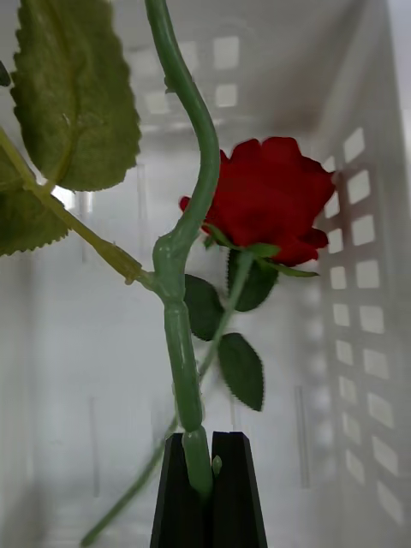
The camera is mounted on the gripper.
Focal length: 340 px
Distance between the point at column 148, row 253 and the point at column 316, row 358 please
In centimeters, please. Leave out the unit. 14
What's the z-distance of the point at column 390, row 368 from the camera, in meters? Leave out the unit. 0.18
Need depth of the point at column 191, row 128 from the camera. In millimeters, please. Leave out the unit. 255
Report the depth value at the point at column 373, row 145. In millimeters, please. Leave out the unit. 177
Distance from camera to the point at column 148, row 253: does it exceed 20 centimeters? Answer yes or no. Yes
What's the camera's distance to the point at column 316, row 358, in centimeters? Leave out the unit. 24
